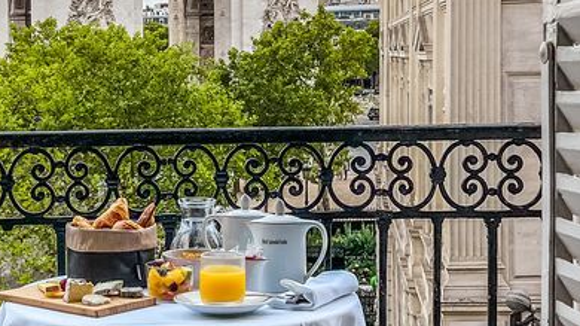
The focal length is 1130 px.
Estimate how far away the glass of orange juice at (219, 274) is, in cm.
202.9
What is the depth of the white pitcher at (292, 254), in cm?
220.1
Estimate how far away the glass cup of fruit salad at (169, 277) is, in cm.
216.4
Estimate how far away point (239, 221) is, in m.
2.264
